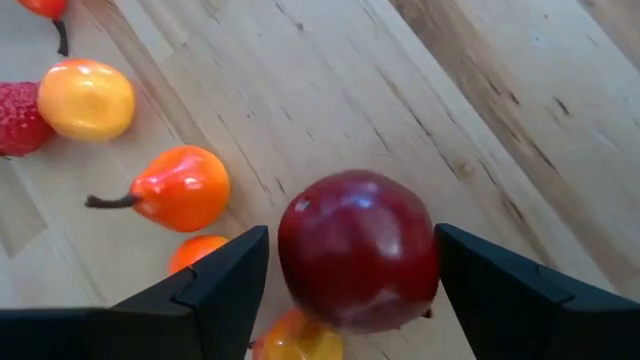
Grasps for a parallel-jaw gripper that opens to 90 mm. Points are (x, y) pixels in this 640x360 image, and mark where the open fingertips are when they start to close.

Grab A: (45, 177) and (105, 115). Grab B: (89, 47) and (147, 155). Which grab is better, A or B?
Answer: B

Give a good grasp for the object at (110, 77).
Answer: [[84, 143], [146, 71]]

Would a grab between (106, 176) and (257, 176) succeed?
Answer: No

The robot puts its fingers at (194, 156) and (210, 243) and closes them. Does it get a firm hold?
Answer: No

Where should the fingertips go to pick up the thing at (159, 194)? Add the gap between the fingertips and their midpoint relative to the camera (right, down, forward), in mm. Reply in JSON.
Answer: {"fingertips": [[146, 152], [208, 281]], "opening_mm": 58, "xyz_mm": [-61, 14, 130]}

